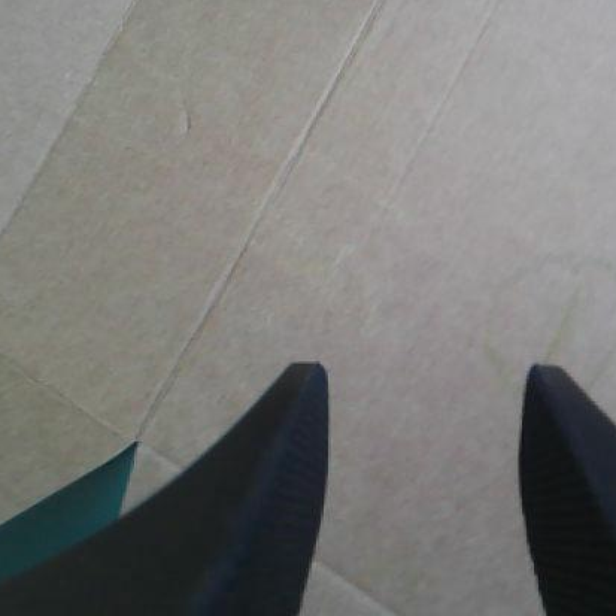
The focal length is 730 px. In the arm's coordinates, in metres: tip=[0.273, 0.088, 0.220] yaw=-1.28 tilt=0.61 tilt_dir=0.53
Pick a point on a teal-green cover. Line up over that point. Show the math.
Teal-green cover: at (75, 512)
Where the gripper would land: (482, 404)
Gap right in the picture ≈ -0.149 m
Gap up in the picture ≈ -0.040 m
Picture right, in the arm's axes = (cos(yaw), sin(yaw)) = (cos(-1.28), sin(-1.28)) = (0.287, -0.958)
Picture up, in the arm's axes = (-sin(yaw), cos(yaw)) = (0.958, 0.287)
Move = gap right × picture right + gap up × picture up = -0.149 × (0.287, -0.958) + (-0.040) × (0.958, 0.287) = (-0.081, 0.131) m
Target = tip + move = (0.273, 0.088) + (-0.081, 0.131) = (0.192, 0.219) m
Length of the move = √((-0.081)² + 0.131²) = 0.154 m
Already lined up (within 0.02 m)? 0.154 ≥ 0.02, so no
